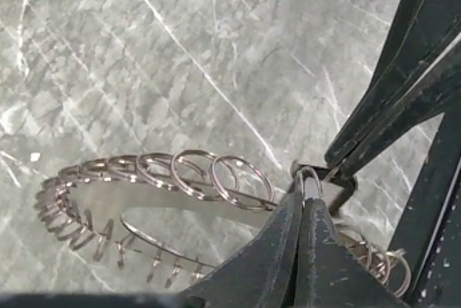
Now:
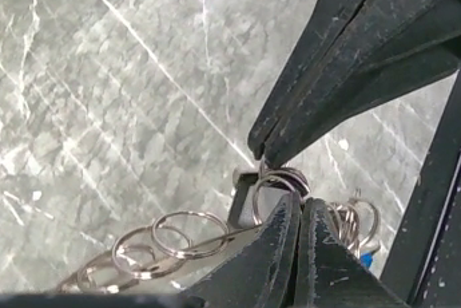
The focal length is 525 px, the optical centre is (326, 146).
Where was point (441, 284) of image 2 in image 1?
[446, 265]
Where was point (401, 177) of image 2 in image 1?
[409, 154]
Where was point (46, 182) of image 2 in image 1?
[44, 144]
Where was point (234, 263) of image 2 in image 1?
on the gripper
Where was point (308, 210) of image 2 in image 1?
on the gripper
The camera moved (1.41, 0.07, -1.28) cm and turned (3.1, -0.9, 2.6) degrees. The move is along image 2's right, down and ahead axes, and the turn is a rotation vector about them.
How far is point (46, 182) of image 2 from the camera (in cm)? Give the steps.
Match in image 1: (44, 144)
Lens distortion: small
Without the rotation = (44, 144) rotated by (-3.1, 0.9, -2.6) degrees = (55, 185)
Shift in x = 55 − 46 = 9 px, too small to triangulate
Depth ≈ 38.2 cm
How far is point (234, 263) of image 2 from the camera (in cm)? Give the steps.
Match in image 1: it moves with the camera, so can't triangulate
Depth ≈ 9.6 cm
